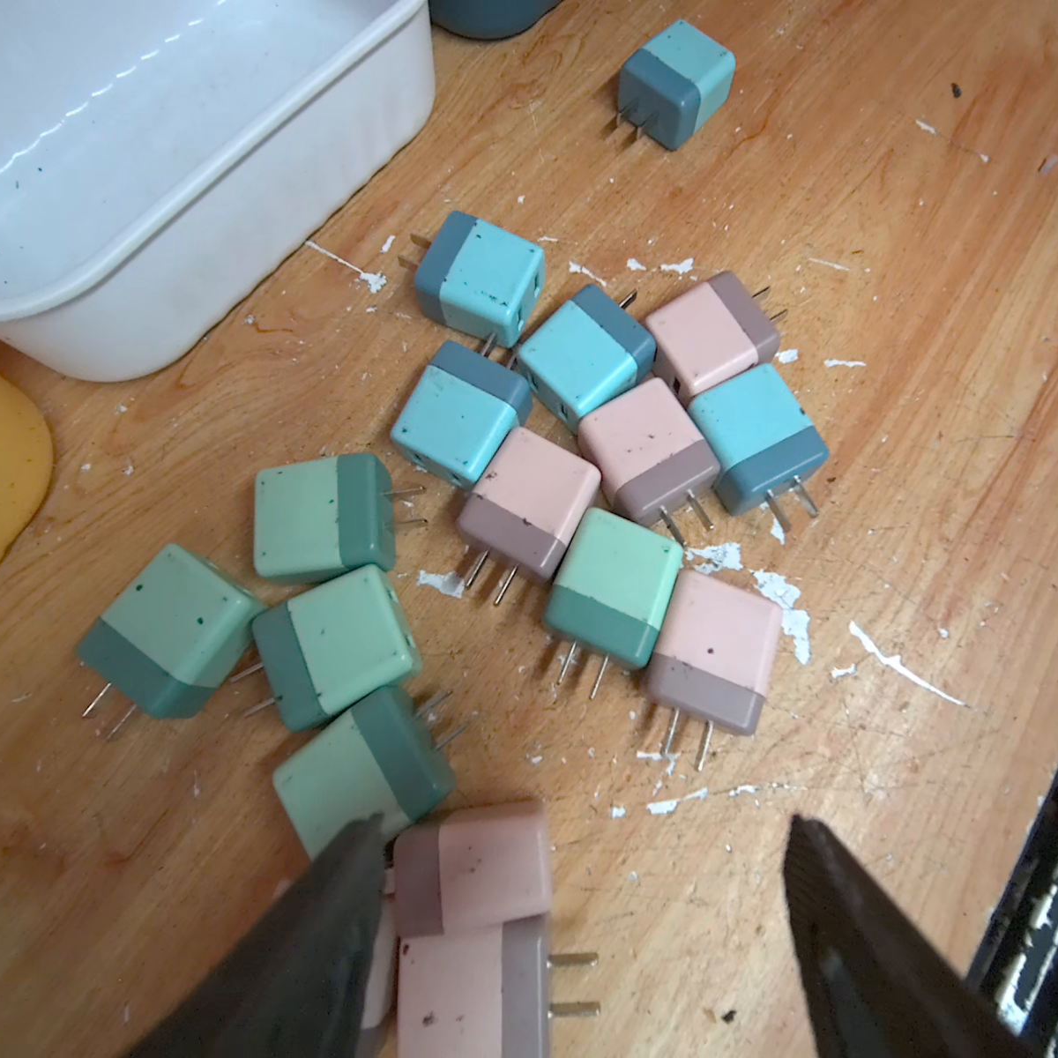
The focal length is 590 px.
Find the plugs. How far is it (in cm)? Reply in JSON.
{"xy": [592, 476], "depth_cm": 22.9}
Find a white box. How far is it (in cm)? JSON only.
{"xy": [89, 163], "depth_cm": 28.8}
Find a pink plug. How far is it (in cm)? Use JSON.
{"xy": [481, 865], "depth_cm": 17.5}
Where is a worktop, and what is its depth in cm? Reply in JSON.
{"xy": [959, 365], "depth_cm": 27.5}
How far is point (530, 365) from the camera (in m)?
0.242
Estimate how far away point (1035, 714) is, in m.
0.231
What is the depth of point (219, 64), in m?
0.308
